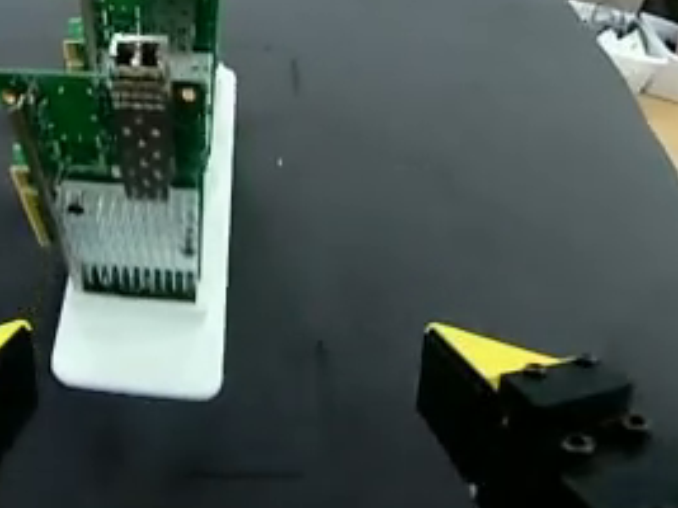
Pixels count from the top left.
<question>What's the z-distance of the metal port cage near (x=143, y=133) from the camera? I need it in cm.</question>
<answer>approx. 13.6 cm</answer>
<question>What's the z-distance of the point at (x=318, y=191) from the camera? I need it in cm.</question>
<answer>approx. 31.9 cm</answer>
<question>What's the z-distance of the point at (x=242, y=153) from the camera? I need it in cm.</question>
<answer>approx. 32.2 cm</answer>
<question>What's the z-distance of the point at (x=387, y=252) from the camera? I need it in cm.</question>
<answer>approx. 30.6 cm</answer>
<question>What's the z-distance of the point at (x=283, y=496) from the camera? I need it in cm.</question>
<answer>approx. 22.3 cm</answer>
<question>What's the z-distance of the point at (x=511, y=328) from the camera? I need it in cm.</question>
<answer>approx. 29.5 cm</answer>
